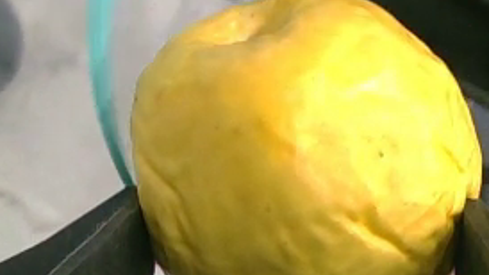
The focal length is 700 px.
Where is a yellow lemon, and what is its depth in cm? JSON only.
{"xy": [311, 163], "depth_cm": 11.6}
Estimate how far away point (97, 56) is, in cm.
40.3
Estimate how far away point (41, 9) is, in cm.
39.5
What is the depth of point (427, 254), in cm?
12.8
